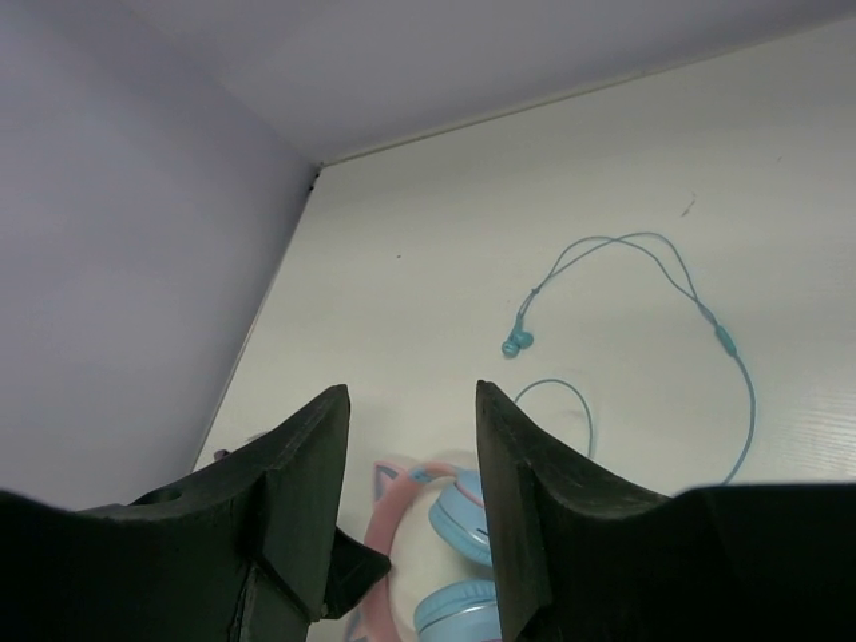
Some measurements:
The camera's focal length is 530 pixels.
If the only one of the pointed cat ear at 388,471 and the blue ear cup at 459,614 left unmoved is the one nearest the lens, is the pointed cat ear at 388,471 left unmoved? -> no
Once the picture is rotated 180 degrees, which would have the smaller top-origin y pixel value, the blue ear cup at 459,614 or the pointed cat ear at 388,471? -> the blue ear cup
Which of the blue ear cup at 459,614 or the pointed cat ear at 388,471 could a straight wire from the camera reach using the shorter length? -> the blue ear cup
